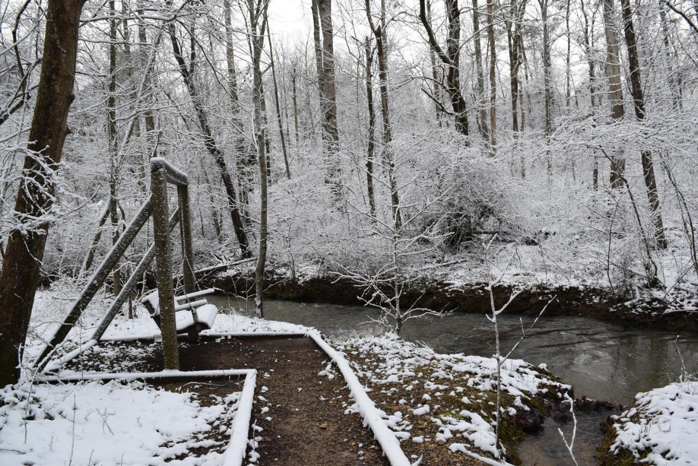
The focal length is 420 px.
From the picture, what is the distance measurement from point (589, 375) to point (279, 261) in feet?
40.2

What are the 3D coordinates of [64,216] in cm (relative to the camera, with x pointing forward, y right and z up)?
(389, -266, 16)

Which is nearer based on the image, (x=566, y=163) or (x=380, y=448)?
(x=380, y=448)

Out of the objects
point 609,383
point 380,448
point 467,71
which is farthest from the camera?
point 467,71

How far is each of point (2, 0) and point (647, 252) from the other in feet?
40.8

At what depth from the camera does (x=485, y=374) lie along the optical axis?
5469mm

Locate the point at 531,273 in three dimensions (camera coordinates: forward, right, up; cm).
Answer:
(1227, 536, -119)

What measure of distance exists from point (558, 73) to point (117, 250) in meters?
23.7

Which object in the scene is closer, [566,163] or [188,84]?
[188,84]

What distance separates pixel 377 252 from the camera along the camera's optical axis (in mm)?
14320

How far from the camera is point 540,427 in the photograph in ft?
16.0

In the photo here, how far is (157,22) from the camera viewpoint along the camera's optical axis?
7.95m

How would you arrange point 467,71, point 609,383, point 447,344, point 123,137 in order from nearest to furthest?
point 609,383, point 447,344, point 123,137, point 467,71

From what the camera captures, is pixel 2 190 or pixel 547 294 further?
pixel 547 294

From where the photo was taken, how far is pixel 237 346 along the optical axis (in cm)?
703

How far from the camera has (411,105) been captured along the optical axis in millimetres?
22969

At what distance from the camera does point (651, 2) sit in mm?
9445

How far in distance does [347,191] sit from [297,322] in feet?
20.5

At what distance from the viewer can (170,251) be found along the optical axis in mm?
5395

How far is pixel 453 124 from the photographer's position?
14609 mm

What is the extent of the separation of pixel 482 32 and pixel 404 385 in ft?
70.6

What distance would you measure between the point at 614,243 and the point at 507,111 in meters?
22.4

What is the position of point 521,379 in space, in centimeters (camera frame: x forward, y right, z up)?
(566, 234, -199)
